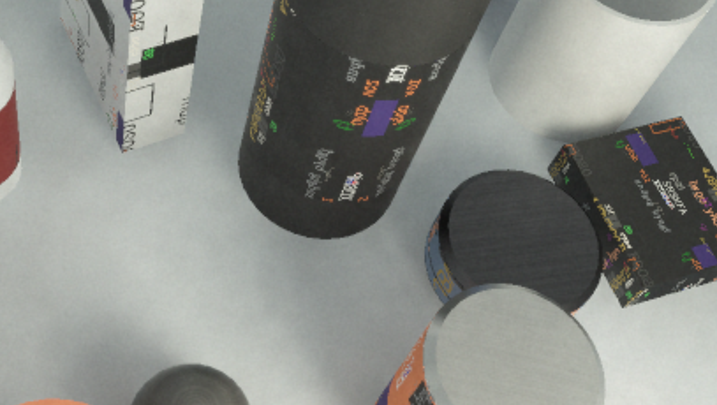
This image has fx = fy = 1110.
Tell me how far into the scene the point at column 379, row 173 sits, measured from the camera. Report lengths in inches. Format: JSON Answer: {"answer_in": 21.1}
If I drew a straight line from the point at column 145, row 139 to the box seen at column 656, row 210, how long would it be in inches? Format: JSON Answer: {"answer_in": 10.7}
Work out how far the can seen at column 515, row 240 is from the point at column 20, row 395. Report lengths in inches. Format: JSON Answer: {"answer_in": 10.0}
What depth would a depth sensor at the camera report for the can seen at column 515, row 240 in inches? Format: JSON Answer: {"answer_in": 22.4}
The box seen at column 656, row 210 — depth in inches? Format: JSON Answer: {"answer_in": 23.9}
